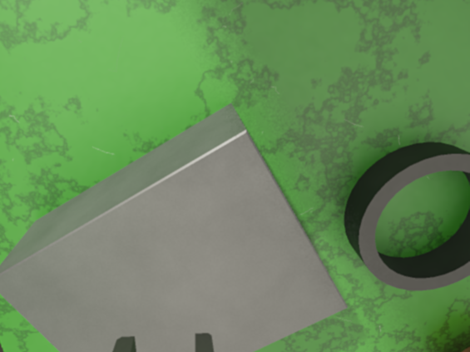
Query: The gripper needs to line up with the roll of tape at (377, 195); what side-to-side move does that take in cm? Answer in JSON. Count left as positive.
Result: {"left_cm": -11.8}
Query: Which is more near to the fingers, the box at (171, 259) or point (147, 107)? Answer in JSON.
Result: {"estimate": "box"}
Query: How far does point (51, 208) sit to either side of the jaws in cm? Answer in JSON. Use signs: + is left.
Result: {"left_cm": 8.3}
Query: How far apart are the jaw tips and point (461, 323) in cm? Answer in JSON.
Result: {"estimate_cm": 29.1}
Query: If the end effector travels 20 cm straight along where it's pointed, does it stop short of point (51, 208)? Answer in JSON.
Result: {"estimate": false}
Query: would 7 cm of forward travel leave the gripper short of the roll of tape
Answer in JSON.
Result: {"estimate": true}
